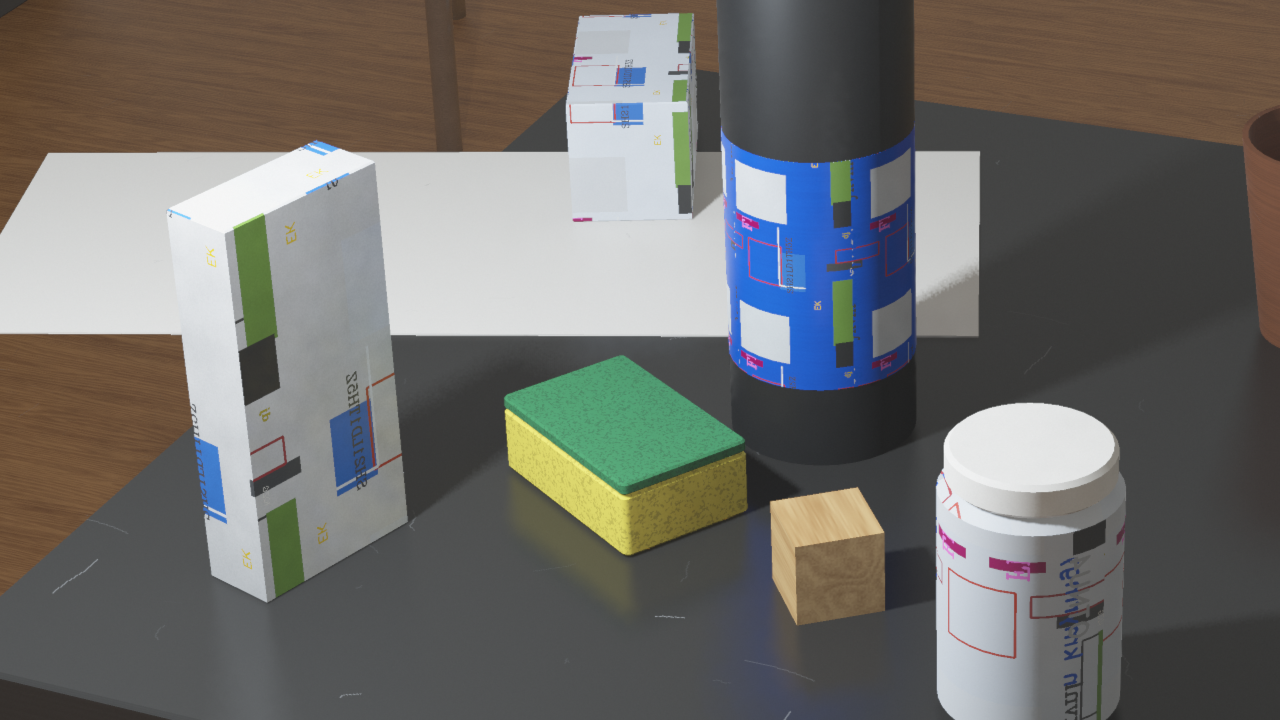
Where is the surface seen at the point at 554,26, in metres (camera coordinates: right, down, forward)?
(-0.099, -0.388, 3.859)

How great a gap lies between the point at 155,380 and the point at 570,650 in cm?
178.0

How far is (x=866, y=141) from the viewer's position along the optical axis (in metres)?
1.469

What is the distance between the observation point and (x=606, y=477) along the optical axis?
4.822 ft

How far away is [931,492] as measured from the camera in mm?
1517

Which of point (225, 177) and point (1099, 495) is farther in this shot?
point (225, 177)

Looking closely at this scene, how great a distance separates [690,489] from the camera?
148.3cm

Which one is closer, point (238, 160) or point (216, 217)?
point (216, 217)

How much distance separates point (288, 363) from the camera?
1424mm

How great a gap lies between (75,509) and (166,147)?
766mm

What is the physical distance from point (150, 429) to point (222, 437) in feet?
5.403

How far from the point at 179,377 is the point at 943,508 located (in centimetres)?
191.6

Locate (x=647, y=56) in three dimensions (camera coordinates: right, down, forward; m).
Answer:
(0.004, -0.165, 1.799)

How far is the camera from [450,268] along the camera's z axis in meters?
1.738

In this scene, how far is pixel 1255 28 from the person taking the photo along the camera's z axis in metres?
3.762

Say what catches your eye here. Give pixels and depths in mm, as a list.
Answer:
- box (289, 367): 1425 mm
- sponge (626, 454): 1483 mm

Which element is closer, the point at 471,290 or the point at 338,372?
the point at 338,372

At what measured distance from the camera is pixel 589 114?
1.749 meters
